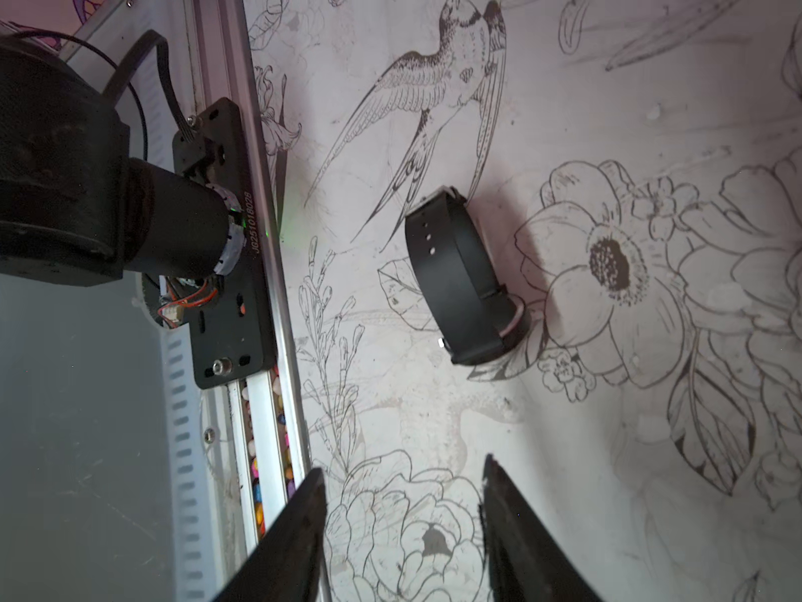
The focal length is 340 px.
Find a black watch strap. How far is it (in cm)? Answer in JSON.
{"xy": [480, 316], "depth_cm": 12.8}
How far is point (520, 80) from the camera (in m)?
0.177
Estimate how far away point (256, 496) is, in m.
0.227
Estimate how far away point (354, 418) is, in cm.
20.1
